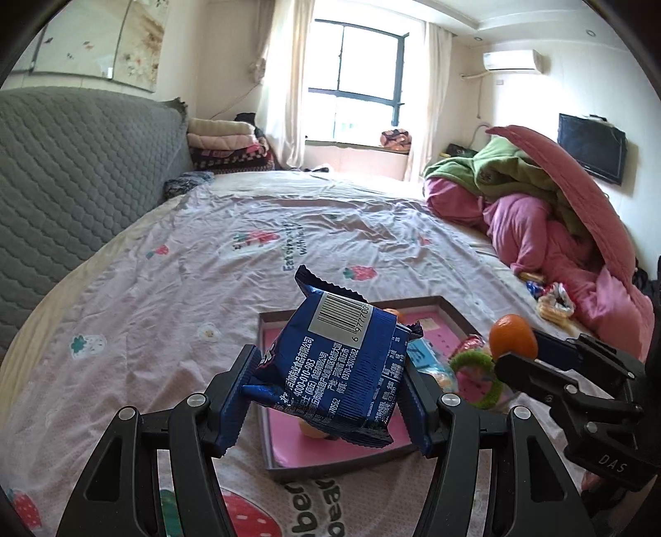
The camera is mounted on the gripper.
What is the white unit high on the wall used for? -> It is used to cool or heat the air in the room.
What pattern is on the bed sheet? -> Strawberries and lettering
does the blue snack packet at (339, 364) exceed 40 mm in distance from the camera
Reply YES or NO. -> YES
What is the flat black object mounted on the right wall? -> A television
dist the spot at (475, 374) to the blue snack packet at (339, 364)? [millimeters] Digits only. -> 261
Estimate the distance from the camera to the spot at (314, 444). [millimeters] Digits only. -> 216
